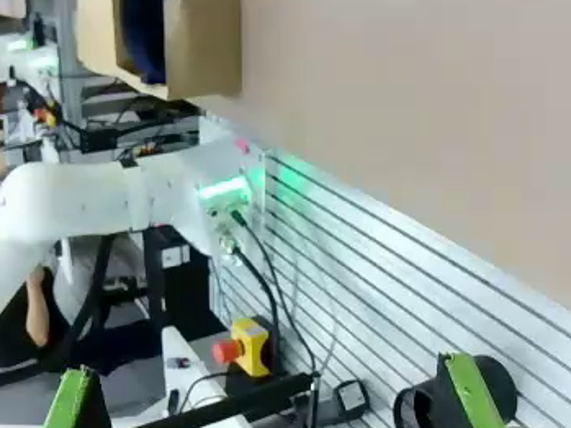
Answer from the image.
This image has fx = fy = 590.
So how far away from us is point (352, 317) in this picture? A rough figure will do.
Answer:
roughly 31 inches
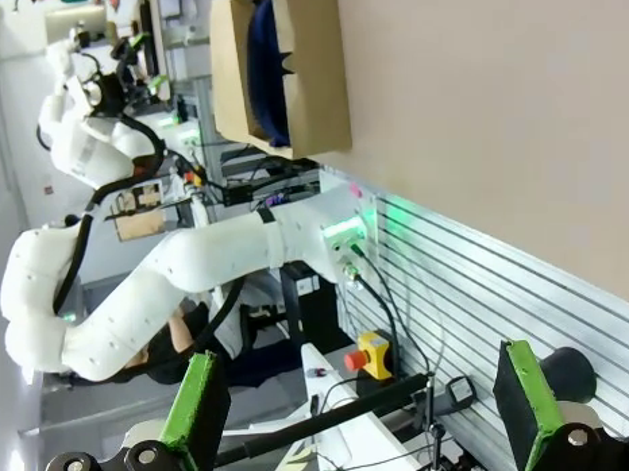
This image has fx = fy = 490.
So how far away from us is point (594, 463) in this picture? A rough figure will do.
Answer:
roughly 3 inches
